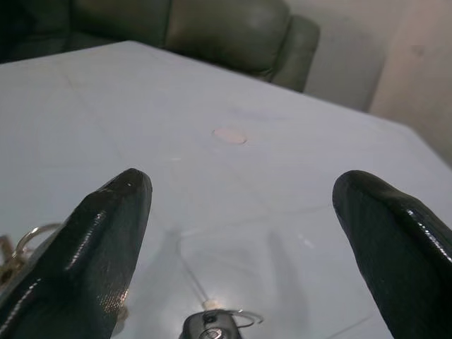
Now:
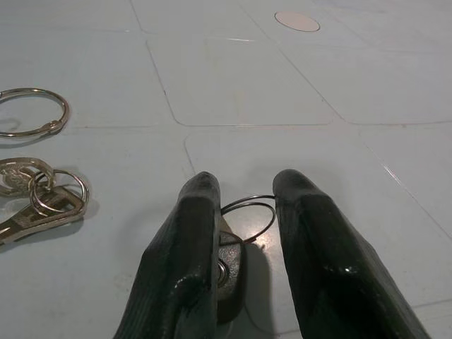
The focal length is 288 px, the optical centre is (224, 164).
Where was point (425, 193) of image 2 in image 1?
[333, 253]
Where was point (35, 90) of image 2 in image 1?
hidden
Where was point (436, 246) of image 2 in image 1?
[344, 288]
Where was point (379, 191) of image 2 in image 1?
[307, 258]
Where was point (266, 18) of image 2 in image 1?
[208, 136]
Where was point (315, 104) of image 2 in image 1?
[256, 202]
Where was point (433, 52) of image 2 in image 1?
[322, 147]
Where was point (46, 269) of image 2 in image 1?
out of view
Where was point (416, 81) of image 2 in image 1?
[315, 172]
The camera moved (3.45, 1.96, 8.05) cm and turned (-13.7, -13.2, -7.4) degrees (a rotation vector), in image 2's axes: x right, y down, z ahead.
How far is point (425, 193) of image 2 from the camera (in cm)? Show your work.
In image 1: (333, 253)
Lens distortion: small
With the camera's turn undone = (333, 253) rotated by (13.7, 13.2, 7.4) degrees = (400, 206)
Disparity in x = 400 - 425 = -25 px
Pixels from centre = 400 - 224 = 176 px
Depth = (focal length · move right - pixels from centre · move ahead) / disparity = (288 · 3.45 - 176 · 8.05) / (-25) = (993.6 - 1416.8) / (-25) = -423.2 / (-25) = 16.9 cm
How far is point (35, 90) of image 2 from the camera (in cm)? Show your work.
In image 1: hidden, so can't triangulate
Estimated depth ≈ 15.9 cm
